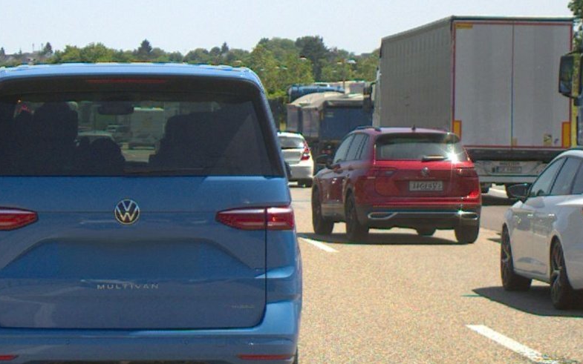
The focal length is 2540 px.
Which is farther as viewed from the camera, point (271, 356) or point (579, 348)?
point (579, 348)

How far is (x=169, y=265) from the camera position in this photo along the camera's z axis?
12.8 m

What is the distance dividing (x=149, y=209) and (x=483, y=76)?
41.1 metres

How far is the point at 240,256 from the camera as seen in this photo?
12862 mm

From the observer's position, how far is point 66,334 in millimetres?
12741

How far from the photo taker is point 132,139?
1275 cm

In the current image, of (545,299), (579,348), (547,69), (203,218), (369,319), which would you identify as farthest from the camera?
(547,69)

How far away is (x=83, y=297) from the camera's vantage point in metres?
12.7

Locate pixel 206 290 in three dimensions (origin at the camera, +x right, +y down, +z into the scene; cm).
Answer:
(-43, 54, 1280)

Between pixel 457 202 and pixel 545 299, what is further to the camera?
pixel 457 202

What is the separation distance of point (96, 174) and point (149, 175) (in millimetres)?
264

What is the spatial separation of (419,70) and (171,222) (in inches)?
2018

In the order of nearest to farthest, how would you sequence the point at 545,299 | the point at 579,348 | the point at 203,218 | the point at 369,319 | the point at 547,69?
the point at 203,218 < the point at 579,348 < the point at 369,319 < the point at 545,299 < the point at 547,69

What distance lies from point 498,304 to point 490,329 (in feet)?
9.22

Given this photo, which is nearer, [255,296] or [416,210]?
[255,296]

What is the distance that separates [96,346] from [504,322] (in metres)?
8.23

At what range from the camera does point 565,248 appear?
76.0 ft

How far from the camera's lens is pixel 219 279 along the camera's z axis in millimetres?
12842

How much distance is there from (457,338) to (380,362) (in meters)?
2.14

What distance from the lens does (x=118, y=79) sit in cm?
1283

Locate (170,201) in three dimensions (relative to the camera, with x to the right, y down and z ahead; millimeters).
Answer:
(-607, 98, 12772)

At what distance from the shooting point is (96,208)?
12736mm

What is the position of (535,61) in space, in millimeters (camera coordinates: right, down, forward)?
(5083, -2526, 53664)
